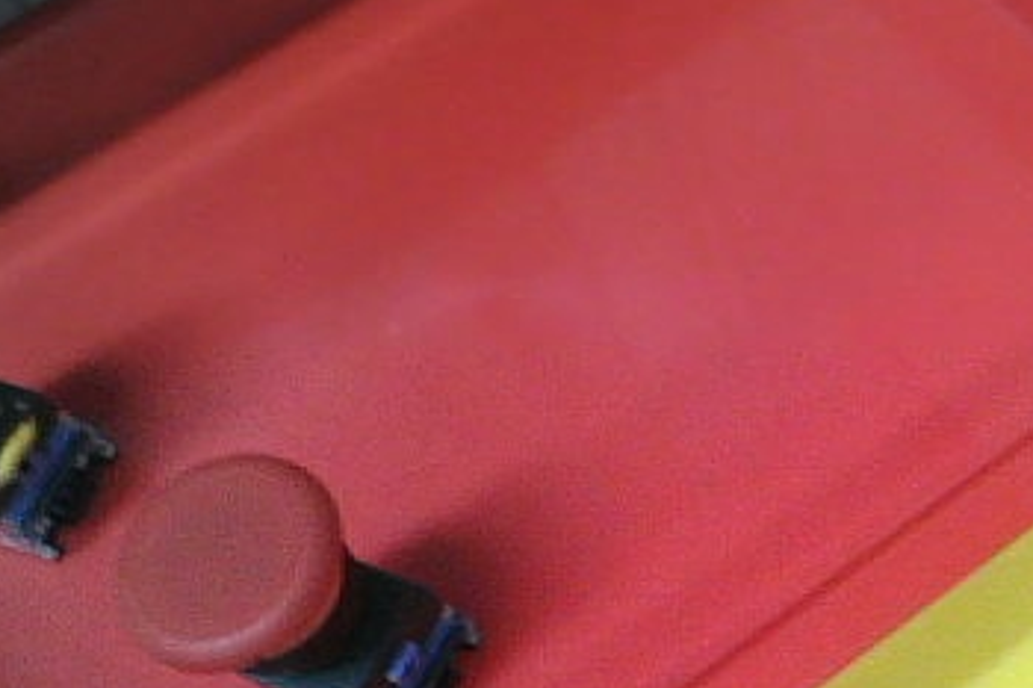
### How much is the width of the red button at (x=231, y=577)? [inches]
1.5

### For the log: distance between the red button at (x=231, y=577) and the red plastic tray at (x=727, y=234)? [inches]
5.9

### From this vantage point, how far off is the red button at (x=231, y=577)? [inches]
9.4

